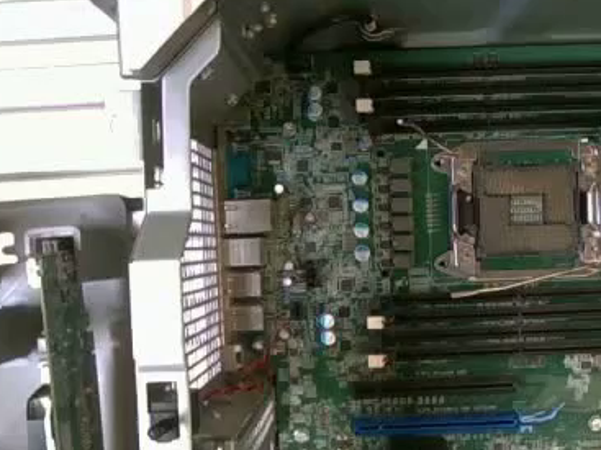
- depth to the socket located at (528, 205): 34.4 cm
- the surface at (131, 184) distance to camera: 39.2 cm
- lens-to-surface at (390, 128) distance: 35.4 cm
- estimated 3D distance, the surface at (54, 303) to the socket located at (528, 205): 24.7 cm
- the surface at (54, 303) observed depth: 31.7 cm
- the surface at (565, 72) to the surface at (390, 128) straight line: 10.1 cm
